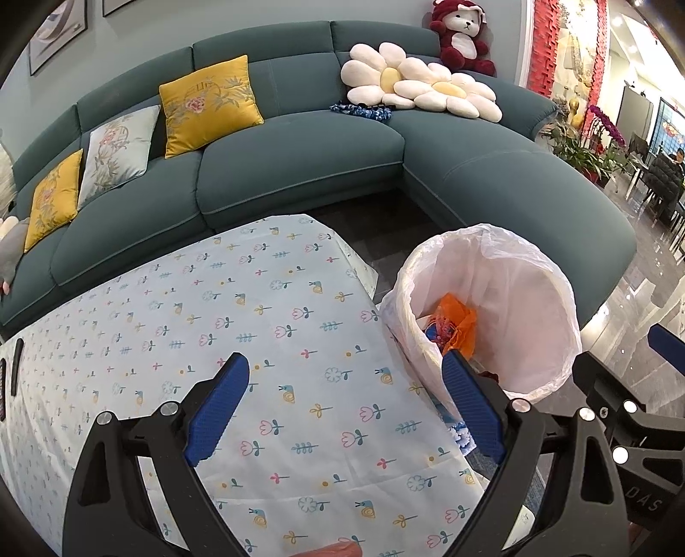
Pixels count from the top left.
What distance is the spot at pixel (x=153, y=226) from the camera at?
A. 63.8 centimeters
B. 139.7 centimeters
A
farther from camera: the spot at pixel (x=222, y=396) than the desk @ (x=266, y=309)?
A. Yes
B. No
B
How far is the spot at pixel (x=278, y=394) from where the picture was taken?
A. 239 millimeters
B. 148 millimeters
A
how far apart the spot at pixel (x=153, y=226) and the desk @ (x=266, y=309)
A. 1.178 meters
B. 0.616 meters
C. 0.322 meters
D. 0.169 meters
B
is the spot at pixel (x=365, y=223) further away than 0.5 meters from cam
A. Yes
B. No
A
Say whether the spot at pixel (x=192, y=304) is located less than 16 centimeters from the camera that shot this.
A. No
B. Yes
A
